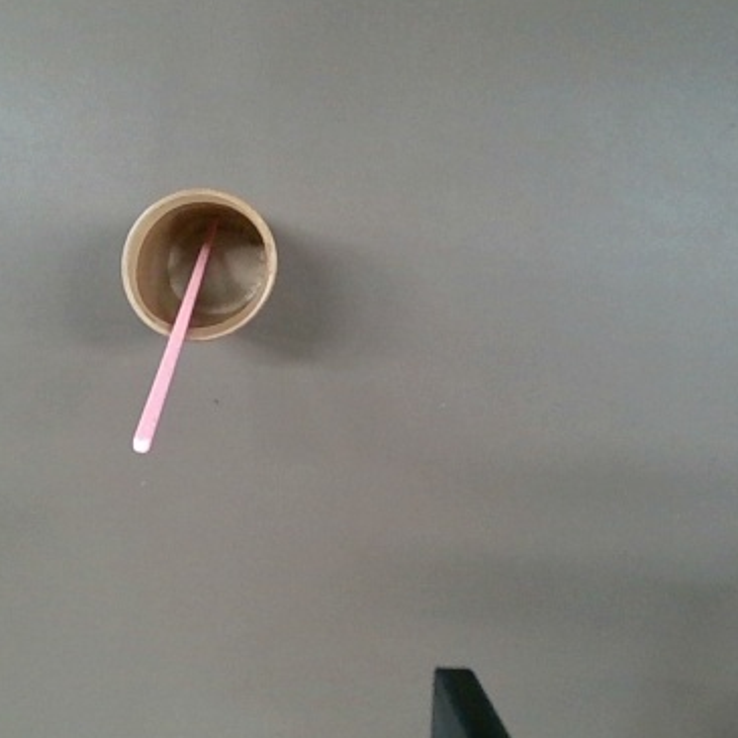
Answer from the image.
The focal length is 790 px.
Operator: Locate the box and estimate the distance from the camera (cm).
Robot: no box in this image
